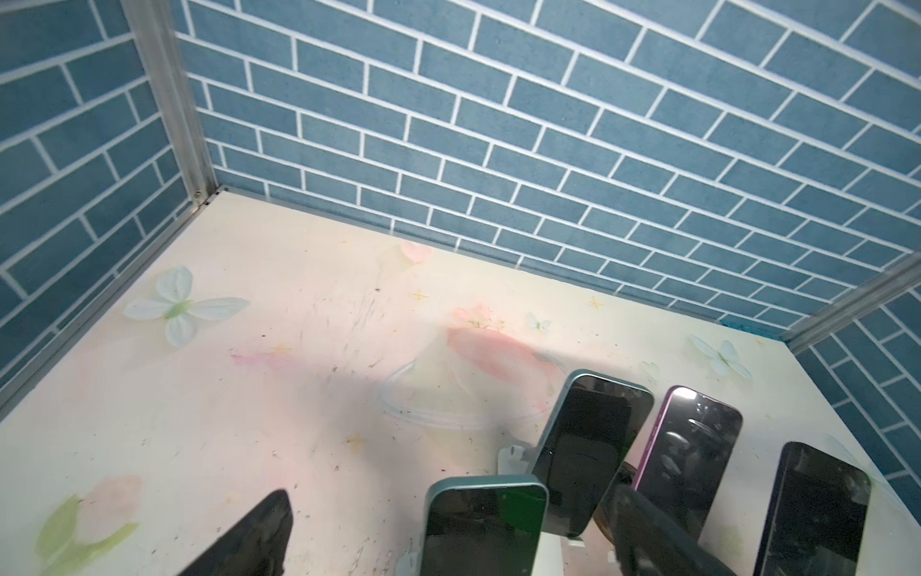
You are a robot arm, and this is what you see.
(1) When listing objects in order starting from the image's left edge, does the dark phone near [698, 425] come after or before the gripper?
(1) after
(2) before
Solution: 1
(2) Which direction, as seen by the camera, would carry the teal phone near [484, 512] away from the dark phone near [698, 425] rather than toward it: left or right?
(1) left
(2) right
Solution: 1
(3) With depth measured from the camera, does `depth(the teal phone near [484, 512]) < depth(the dark phone near [698, 425])` hold?
(1) no
(2) yes
Solution: 2
